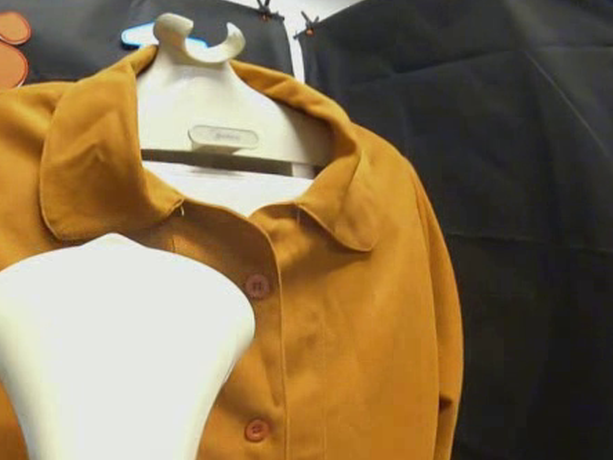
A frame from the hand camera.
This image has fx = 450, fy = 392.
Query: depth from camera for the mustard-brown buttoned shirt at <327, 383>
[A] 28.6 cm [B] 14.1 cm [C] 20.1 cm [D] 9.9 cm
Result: [A] 28.6 cm
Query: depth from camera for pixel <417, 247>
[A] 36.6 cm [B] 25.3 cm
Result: [A] 36.6 cm
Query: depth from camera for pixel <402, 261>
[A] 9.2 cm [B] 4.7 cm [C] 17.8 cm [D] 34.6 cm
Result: [D] 34.6 cm
